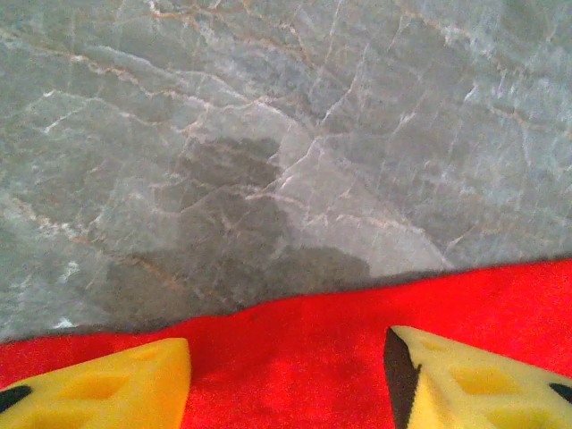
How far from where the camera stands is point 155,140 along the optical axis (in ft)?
0.299

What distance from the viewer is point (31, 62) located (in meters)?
0.085

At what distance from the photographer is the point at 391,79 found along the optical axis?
99 millimetres

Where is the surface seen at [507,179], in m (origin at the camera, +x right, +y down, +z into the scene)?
(0.070, -0.011, 0.108)

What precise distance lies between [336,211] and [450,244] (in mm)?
38

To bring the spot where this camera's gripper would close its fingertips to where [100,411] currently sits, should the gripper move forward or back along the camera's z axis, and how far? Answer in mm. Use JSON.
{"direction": "back", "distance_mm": 36}

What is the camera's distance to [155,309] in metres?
0.095

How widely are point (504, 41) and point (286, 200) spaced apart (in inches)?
3.18

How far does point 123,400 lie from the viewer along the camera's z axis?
61 millimetres

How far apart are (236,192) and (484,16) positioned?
0.089m

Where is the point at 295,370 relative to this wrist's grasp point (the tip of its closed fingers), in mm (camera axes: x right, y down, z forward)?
(3, 10, 7)

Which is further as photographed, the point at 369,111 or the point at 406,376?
the point at 369,111

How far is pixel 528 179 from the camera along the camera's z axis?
0.360 feet

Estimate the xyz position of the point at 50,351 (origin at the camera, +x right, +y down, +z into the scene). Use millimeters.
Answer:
(-60, 35, 90)

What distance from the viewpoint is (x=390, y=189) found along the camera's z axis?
4.04 inches

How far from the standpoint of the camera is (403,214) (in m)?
0.104

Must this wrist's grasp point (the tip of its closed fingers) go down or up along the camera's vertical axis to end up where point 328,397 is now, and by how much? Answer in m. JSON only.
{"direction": "down", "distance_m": 0.019}

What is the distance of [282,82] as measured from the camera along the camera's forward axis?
0.095 metres

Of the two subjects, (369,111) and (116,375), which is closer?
(116,375)

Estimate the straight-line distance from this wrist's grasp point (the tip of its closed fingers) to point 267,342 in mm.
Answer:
8

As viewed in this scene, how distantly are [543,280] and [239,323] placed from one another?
0.323ft

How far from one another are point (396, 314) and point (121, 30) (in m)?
0.107

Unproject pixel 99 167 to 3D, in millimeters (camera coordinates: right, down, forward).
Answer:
(-47, -12, 90)

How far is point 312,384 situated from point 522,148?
0.096 meters
